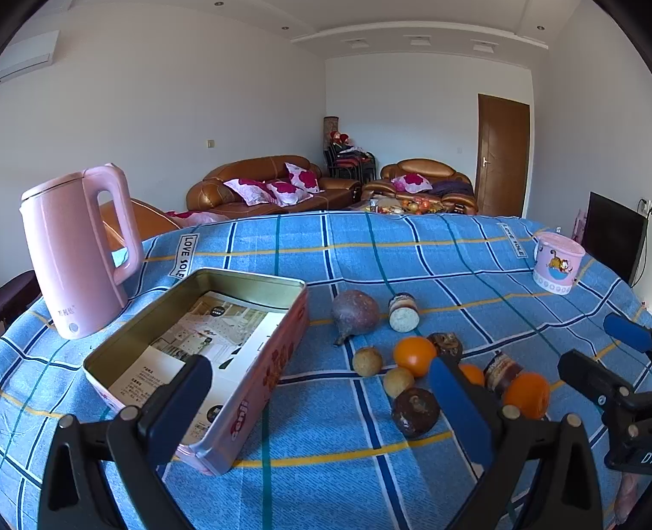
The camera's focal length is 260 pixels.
I'd like the distance from the camera to the surface at <158, 158>. No need to be exact.
Answer:
Roughly 188 centimeters from the viewpoint.
I'd like the distance from the camera to the surface at <262, 208>. No need to be exact.
Answer:
Roughly 204 centimeters from the viewpoint.
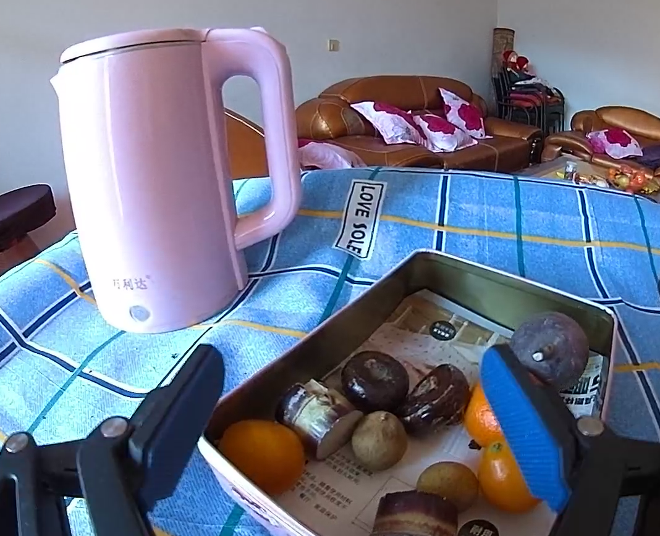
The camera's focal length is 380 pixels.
I'd like the distance from the camera to the surface at <379, 56>. No need to be exact.
Answer:
Roughly 264 centimeters from the viewpoint.
I'd like the distance from the camera to the surface at <606, 220>. No need to be exact.
Answer:
Roughly 31 centimeters from the viewpoint.
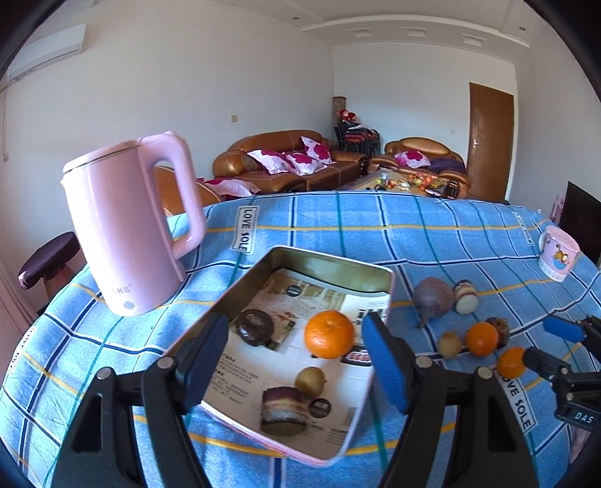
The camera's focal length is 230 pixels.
I'd like the distance from the camera to the surface at <130, 357>. No need to be exact.
Answer:
Roughly 19 centimeters from the viewpoint.
I'd like the distance from the camera to the surface at <344, 157>. No need to be exact.
Answer:
Roughly 310 centimeters from the viewpoint.
